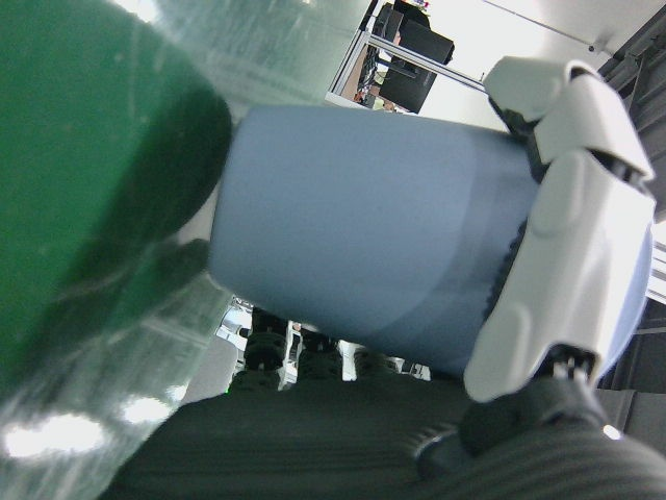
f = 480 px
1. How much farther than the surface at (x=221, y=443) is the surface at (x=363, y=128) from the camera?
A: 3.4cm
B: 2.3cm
A
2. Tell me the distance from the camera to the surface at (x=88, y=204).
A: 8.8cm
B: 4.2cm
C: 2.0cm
A
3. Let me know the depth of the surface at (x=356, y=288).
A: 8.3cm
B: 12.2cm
B
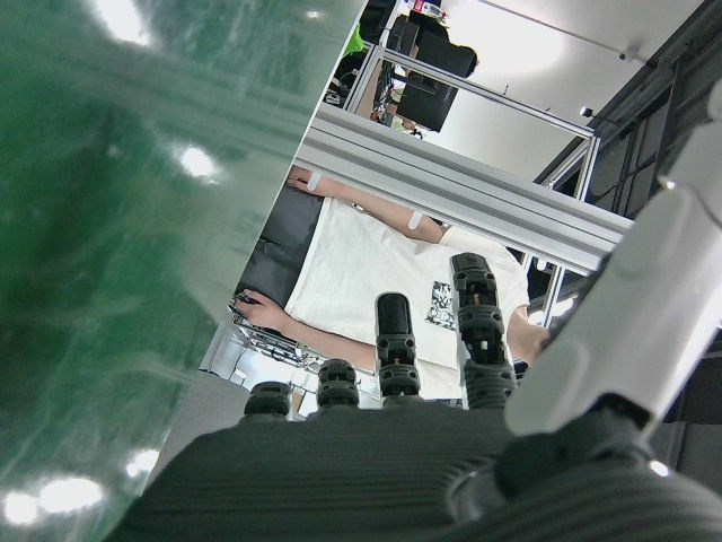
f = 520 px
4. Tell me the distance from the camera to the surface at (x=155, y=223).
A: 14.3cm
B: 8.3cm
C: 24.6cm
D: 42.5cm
A
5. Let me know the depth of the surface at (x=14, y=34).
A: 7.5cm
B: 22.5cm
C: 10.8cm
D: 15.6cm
A
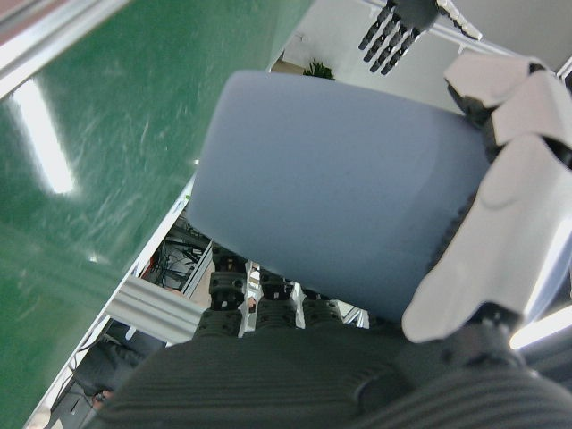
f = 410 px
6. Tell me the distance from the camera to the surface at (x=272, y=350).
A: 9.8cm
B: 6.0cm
A
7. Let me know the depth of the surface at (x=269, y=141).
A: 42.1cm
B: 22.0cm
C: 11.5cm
C
